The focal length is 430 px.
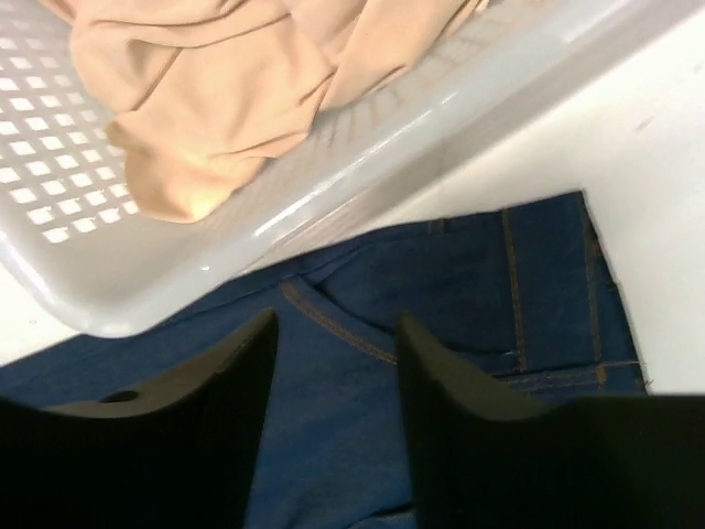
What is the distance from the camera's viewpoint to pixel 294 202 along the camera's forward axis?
14.7 centimetres

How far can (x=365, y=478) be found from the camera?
295 mm

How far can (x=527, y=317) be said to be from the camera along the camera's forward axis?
0.24 metres

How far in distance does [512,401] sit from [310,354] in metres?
0.21

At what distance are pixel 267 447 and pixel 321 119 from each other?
0.22 metres

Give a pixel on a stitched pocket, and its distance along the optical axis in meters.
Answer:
(331, 320), 0.270 meters

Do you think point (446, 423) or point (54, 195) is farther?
point (54, 195)

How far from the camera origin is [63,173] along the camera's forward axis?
7.63 inches

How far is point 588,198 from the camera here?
229 mm

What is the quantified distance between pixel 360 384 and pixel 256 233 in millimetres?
158

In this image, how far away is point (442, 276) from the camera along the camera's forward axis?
0.818ft

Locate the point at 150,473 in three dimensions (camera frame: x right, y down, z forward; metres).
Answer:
(-0.028, 0.028, 0.059)

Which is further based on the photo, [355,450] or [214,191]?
[355,450]

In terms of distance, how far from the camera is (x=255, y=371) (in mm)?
118

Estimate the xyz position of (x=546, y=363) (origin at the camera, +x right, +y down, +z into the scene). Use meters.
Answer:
(0.110, 0.052, 0.244)

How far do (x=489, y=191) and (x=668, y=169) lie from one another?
8.9 cm

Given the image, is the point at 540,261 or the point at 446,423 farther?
the point at 540,261

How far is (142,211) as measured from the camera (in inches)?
8.48
